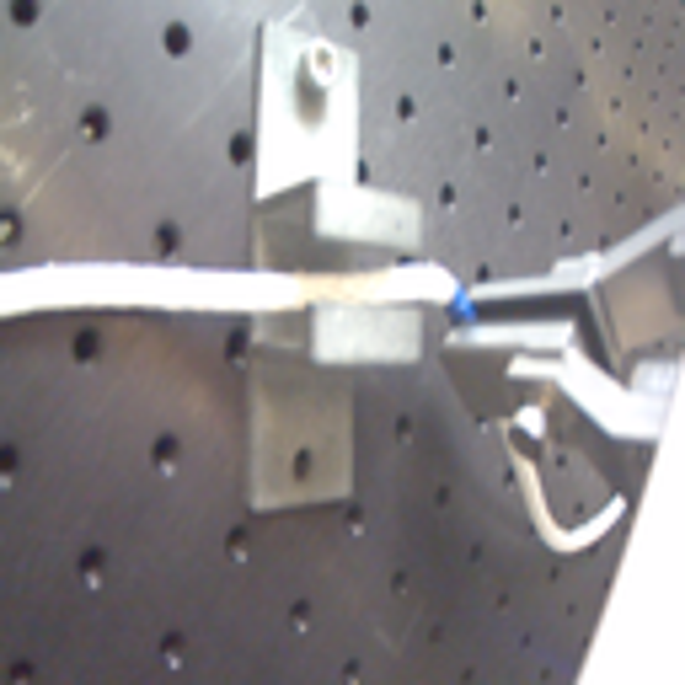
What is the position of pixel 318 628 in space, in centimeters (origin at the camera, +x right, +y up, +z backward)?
(-0.8, -5.6, -14.1)

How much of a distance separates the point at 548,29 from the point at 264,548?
0.597 feet

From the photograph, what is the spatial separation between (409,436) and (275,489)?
1.81 inches

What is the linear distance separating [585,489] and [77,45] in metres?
0.219

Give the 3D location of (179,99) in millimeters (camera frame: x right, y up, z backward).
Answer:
(-37, 41, -117)

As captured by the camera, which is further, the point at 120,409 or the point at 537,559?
the point at 537,559

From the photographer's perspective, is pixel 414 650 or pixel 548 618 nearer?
pixel 414 650

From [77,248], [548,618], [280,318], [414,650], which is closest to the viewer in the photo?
[77,248]

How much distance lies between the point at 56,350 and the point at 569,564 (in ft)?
0.660

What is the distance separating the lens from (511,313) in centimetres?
13.1

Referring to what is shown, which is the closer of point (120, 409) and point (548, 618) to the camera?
point (120, 409)

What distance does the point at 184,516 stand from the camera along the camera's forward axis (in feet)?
0.391

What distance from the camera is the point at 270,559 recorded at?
132 mm

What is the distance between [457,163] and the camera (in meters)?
0.170

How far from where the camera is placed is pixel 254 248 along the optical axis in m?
0.126

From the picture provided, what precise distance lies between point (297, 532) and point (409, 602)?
4.5 centimetres

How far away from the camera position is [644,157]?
26.0 cm

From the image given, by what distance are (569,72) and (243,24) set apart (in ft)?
0.492

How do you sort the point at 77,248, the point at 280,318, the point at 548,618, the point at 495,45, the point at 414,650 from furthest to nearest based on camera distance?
the point at 548,618 → the point at 495,45 → the point at 414,650 → the point at 280,318 → the point at 77,248

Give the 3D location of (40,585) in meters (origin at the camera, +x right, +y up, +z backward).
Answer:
(-0.063, -0.037, -0.100)

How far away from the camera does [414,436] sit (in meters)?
0.160

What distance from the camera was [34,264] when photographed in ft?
0.325

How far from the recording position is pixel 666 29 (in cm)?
29.1
